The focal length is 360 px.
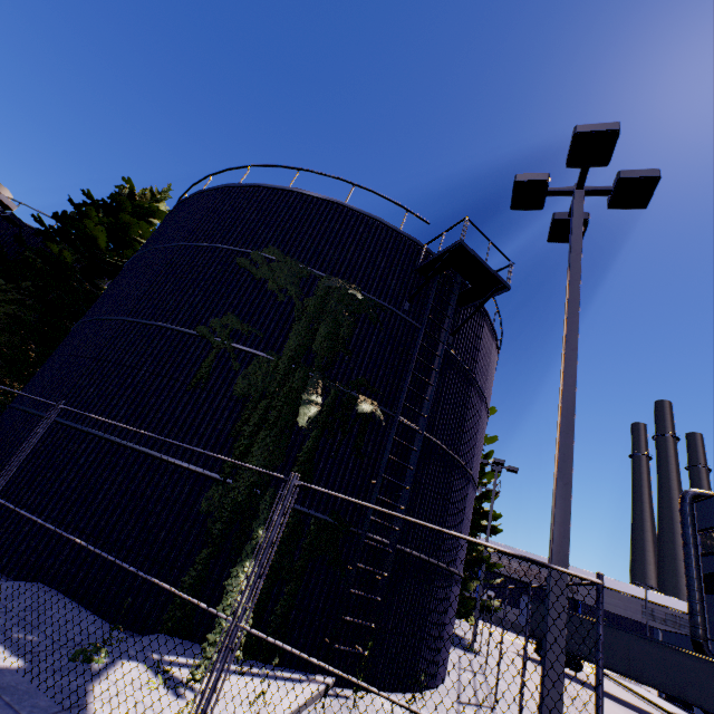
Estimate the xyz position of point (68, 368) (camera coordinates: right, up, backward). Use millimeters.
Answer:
(-8002, -325, -9906)

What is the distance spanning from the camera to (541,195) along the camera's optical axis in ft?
24.0

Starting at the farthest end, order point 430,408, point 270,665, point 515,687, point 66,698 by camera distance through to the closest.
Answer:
point 515,687, point 430,408, point 270,665, point 66,698

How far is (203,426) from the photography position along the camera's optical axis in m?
8.37

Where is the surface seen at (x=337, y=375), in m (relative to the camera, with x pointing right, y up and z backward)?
(-0.53, -0.50, -9.65)

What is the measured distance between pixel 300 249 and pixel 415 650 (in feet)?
37.7

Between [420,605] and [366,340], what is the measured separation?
7.25 metres

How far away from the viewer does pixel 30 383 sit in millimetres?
10758

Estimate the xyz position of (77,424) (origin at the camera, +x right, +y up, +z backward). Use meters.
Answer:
(-6.69, -1.62, -8.55)

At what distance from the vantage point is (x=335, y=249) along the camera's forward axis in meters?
11.2

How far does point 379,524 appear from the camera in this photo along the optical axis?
29.5 ft

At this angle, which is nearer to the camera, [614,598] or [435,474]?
[435,474]

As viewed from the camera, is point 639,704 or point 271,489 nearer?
point 271,489

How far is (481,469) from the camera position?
909 inches

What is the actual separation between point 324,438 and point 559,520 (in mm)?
5703

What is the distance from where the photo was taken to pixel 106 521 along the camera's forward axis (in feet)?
24.1

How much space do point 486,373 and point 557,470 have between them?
33.5ft

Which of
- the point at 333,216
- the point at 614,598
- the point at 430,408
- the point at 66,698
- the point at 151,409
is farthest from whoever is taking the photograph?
the point at 614,598

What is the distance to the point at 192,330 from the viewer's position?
9578 millimetres

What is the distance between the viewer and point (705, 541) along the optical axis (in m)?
29.1

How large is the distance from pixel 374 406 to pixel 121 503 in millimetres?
6054

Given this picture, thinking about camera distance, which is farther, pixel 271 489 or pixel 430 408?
pixel 430 408

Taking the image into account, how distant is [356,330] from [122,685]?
818cm
